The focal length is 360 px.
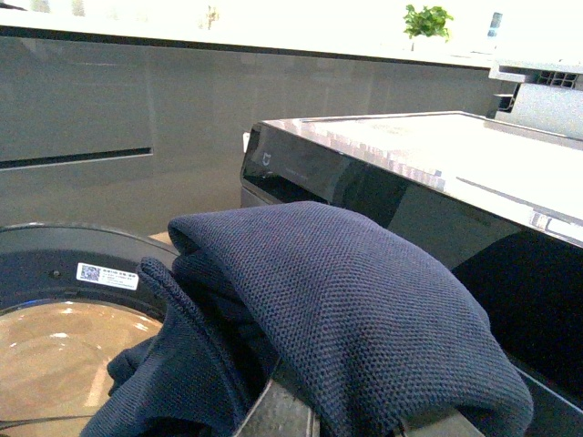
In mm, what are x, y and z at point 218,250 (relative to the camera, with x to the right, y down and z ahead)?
(-17, 7, 85)

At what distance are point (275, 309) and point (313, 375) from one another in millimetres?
14

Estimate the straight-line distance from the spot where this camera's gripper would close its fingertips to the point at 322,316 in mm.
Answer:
35

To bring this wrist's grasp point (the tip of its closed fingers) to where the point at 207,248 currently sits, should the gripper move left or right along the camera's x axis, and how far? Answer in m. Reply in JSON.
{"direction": "left", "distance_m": 0.028}

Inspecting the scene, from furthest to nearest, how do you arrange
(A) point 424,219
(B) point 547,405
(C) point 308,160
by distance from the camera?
(C) point 308,160 > (A) point 424,219 > (B) point 547,405

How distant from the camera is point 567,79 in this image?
0.641 meters

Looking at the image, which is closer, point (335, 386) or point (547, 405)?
point (335, 386)

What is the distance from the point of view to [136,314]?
0.465 m

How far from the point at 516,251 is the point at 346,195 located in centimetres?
16.0

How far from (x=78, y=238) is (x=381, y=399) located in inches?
17.58

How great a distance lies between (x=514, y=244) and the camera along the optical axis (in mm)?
245

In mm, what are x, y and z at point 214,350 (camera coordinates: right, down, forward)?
(-20, 33, 93)

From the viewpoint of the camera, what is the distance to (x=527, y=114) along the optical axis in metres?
0.698

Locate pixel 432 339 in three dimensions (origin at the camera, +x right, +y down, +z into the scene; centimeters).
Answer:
(2.7, 2.3, 7.0)

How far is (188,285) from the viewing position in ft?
0.333

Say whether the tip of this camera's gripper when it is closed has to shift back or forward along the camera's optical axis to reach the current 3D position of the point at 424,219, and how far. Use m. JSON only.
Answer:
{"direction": "forward", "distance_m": 0.197}

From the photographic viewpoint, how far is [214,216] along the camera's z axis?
3.85 inches

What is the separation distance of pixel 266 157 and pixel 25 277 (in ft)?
1.020

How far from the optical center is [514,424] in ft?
0.264

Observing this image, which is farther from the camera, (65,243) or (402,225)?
(65,243)

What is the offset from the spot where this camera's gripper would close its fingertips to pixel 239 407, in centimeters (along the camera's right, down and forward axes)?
(-2.1, 2.4, -1.0)

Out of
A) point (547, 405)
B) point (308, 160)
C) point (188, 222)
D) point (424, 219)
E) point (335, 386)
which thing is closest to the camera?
point (335, 386)

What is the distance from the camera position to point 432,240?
29.3cm

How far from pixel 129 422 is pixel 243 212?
7.7 cm

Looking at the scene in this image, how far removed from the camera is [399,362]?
0.063m

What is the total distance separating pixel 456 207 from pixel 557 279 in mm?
80

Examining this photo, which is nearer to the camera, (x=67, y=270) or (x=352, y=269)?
(x=352, y=269)
